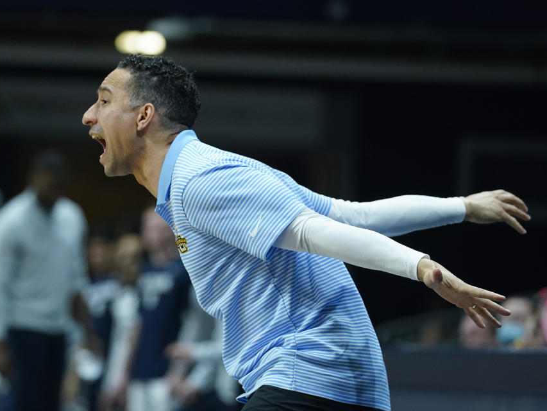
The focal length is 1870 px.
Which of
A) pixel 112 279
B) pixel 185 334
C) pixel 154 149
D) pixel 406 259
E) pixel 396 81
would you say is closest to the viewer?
pixel 406 259

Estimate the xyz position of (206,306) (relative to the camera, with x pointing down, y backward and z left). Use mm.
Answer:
(272, -5032, 181)

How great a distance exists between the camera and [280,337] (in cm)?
477

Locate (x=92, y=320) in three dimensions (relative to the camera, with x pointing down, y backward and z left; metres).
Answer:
(0.95, -15.47, 1.50)

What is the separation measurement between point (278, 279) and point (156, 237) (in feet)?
28.0

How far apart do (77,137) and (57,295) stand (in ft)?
26.4

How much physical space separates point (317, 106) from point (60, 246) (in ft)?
25.9

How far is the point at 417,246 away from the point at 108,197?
4490 millimetres

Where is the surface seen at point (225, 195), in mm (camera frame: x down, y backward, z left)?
(-24, -4504, 116)

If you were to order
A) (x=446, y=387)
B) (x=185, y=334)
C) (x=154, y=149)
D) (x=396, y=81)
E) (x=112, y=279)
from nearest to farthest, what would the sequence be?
(x=154, y=149), (x=446, y=387), (x=185, y=334), (x=112, y=279), (x=396, y=81)

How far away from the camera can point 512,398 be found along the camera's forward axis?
290 inches

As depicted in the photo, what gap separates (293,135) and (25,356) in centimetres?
860

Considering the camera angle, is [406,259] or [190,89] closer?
[406,259]

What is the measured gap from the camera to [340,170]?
68.9ft

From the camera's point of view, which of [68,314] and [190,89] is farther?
[68,314]

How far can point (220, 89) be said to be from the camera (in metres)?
20.6

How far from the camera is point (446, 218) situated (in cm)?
553

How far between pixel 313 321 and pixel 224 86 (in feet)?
52.5

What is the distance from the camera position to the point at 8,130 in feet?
67.2

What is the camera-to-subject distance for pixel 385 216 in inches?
215

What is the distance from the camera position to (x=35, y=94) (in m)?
20.4

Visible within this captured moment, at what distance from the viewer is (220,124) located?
20.7 metres
